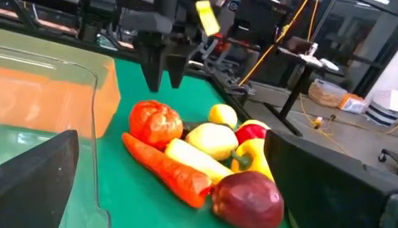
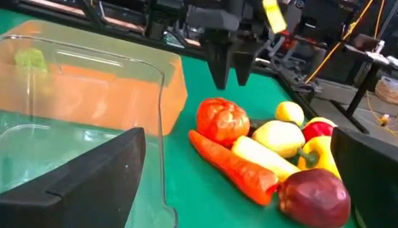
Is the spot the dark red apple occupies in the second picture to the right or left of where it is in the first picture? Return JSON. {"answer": "right"}
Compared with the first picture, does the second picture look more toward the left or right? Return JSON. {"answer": "left"}
